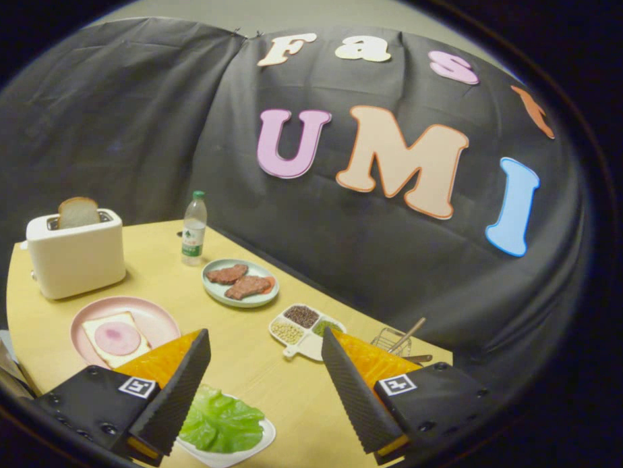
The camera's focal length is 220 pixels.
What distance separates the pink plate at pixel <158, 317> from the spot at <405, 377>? About 42.2 centimetres
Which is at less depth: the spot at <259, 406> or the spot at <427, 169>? The spot at <259, 406>
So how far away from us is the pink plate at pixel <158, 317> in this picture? About 31.3 centimetres
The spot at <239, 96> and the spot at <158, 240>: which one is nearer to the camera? The spot at <158, 240>
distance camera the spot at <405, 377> About 6.8 centimetres
